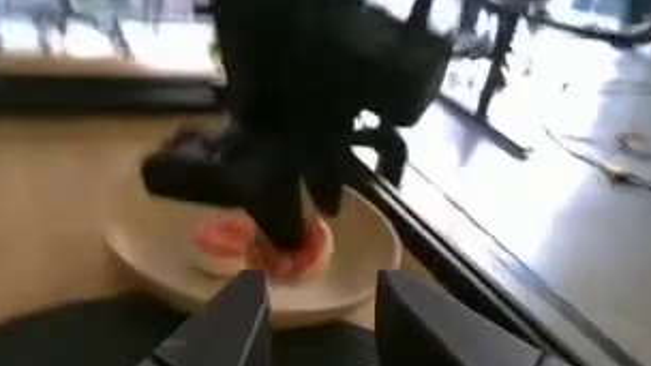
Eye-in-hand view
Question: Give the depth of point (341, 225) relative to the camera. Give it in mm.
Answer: 493 millimeters

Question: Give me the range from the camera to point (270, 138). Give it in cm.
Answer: 33.1 centimeters

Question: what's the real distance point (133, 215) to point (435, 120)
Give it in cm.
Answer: 294.9 centimeters

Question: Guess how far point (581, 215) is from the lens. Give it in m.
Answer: 2.681 meters

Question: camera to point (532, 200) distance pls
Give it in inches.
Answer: 107.0 inches

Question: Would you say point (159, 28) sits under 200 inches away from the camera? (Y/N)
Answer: Y

